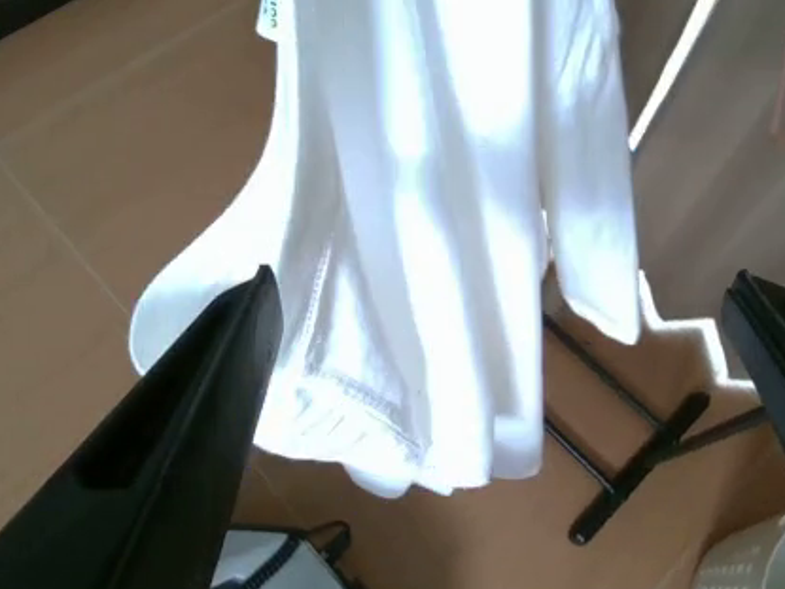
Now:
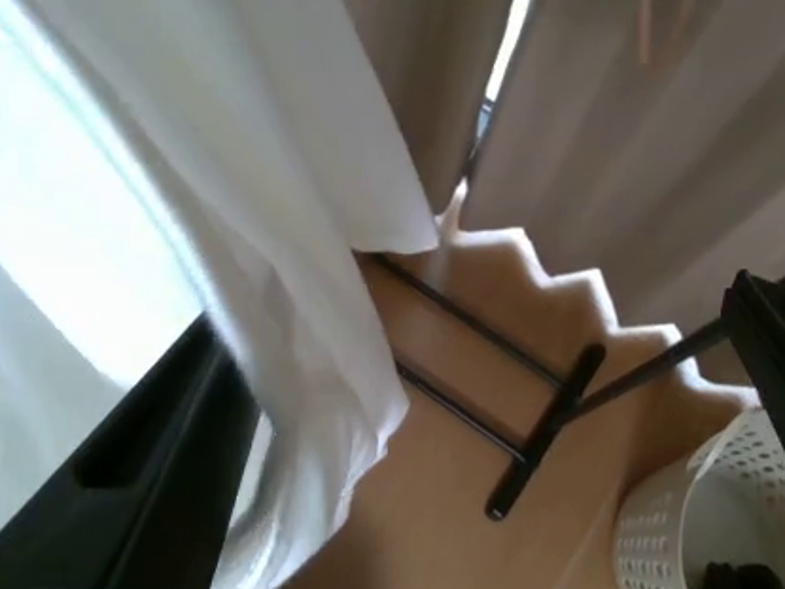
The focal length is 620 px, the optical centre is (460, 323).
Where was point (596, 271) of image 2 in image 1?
[711, 322]
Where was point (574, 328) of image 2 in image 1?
[681, 373]
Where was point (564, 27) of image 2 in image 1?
[711, 87]
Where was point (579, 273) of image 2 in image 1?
[693, 321]
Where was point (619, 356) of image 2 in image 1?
[722, 406]
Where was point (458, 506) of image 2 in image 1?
[542, 524]
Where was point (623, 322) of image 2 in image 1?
[731, 375]
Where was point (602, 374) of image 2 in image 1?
[703, 420]
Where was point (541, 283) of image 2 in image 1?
[654, 325]
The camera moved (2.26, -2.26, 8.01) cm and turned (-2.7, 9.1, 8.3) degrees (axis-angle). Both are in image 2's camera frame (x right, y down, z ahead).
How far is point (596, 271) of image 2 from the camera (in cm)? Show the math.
Same point in image 1: (711, 322)
Lens distortion: small
Corrected for the turn = (711, 322) rotated by (2.7, -9.1, -8.3) degrees = (599, 266)
Disparity in y = 266 - 271 = -5 px, too small to triangulate
Estimated depth ≈ 130.2 cm
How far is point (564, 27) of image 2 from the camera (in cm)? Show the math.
Same point in image 1: (711, 87)
Lens distortion: small
Corrected for the turn = (711, 87) rotated by (2.7, -9.1, -8.3) degrees = (569, 38)
Disparity in y = 38 - 27 = 11 px
Pixels from centre = 38 - 323 = -285 px
Depth = (focal length * move down - pixels from centre * move ahead) / disparity = (620 * (-2.26) - (-285) * 8.01) / 11 = (-1401.2 - (-2282.85)) / 11 = 881.65 / 11 = 80.1 cm
